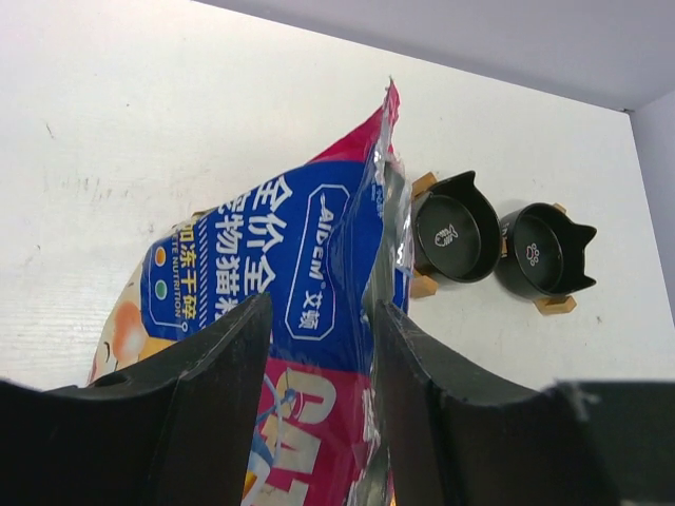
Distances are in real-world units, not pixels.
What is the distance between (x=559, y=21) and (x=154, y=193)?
0.562m

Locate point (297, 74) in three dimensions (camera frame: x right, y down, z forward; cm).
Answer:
(-4.7, -22.9, 51.5)

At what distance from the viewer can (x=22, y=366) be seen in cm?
34.9

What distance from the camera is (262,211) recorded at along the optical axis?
19.4 cm

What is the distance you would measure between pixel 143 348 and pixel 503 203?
51.7 cm

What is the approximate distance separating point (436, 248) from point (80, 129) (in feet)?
1.330

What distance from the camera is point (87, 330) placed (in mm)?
373

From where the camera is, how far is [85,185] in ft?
1.303

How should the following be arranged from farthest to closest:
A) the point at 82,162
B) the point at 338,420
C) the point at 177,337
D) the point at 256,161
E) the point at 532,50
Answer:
1. the point at 532,50
2. the point at 256,161
3. the point at 82,162
4. the point at 177,337
5. the point at 338,420

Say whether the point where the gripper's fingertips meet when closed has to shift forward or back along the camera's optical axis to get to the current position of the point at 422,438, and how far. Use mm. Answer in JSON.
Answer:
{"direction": "back", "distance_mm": 86}

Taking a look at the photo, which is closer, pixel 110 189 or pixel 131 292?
pixel 131 292

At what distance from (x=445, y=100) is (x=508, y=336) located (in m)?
0.345

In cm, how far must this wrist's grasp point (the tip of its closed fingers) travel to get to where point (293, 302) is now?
2.8

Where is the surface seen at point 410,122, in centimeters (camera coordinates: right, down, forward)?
(10.3, -18.4, 56.6)

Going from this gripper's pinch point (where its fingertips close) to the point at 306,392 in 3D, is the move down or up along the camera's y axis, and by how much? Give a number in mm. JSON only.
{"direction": "down", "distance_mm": 36}

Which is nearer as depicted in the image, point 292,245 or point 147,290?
point 292,245

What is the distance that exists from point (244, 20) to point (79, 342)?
1.335ft

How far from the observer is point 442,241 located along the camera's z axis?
1.681ft

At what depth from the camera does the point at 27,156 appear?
38.4 cm

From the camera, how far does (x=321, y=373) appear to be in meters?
0.160

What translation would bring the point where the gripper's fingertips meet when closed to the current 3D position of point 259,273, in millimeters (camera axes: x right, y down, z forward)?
(-29, -10, 37)

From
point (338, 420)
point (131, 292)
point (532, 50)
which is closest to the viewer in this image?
point (338, 420)

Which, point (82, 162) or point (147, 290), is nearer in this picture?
point (147, 290)

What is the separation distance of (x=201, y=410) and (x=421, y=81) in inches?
23.71

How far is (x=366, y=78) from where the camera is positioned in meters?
0.554

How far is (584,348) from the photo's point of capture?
0.599m

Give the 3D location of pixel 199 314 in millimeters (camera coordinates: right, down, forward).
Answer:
(-71, 30, 217)
